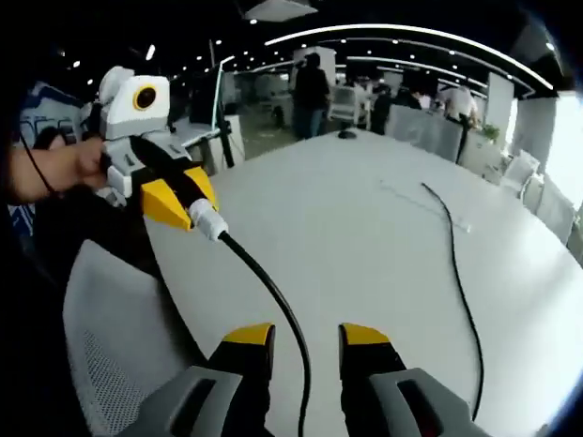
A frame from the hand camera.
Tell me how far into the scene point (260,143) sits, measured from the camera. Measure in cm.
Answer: I'd say 332.6 cm.
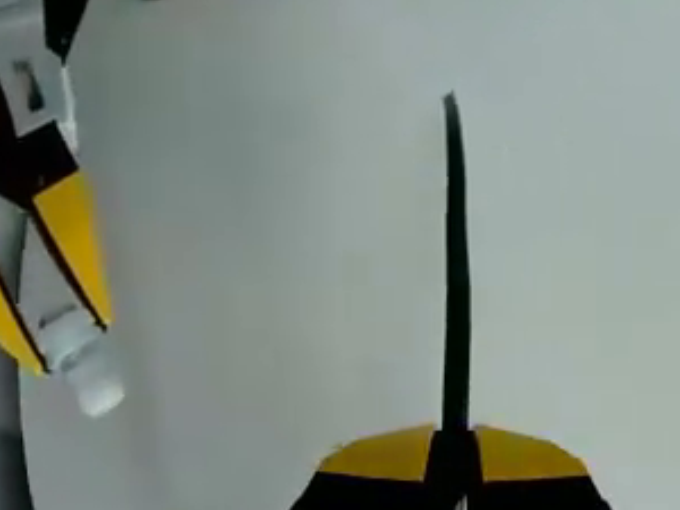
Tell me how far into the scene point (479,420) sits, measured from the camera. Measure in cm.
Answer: I'd say 17.2 cm.
